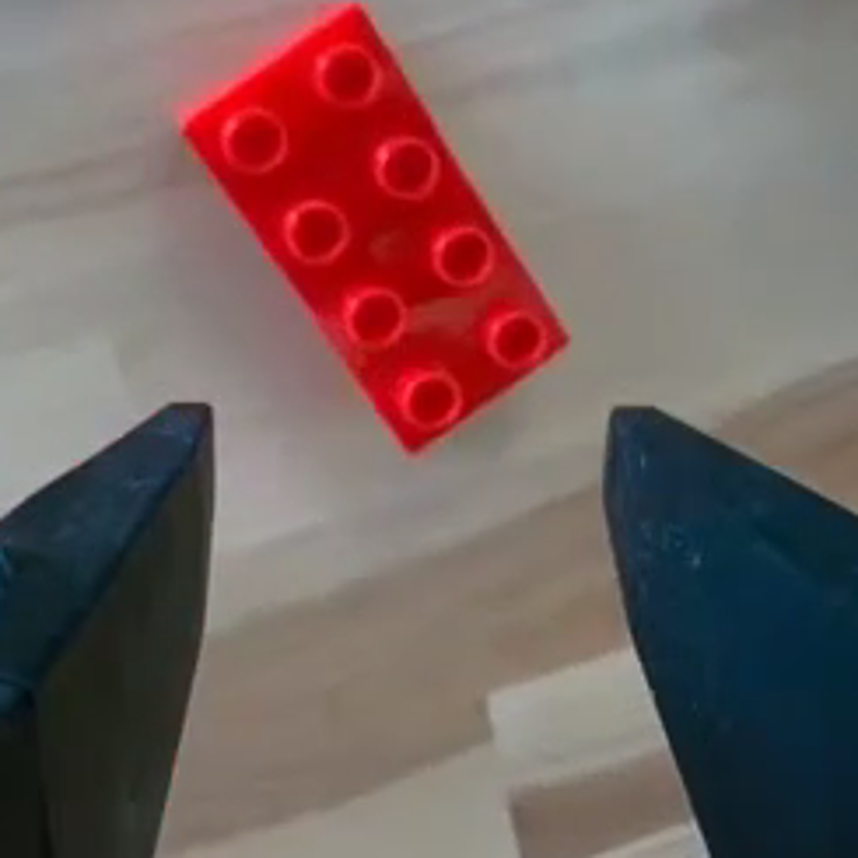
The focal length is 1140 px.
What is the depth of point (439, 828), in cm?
22.0
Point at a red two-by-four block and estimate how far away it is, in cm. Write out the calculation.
Location: (372, 225)
Endpoints: (262, 58), (499, 396)
Apparent span = √((499 − 262)² + (396 − 58)²) = 413 px
Actual span ≈ 6.4 cm
Distance = focal length × actual span / apparent span = 1140 × 6.4 / 413 = 17.7 cm
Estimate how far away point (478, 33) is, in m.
0.19
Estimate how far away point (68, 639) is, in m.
0.06
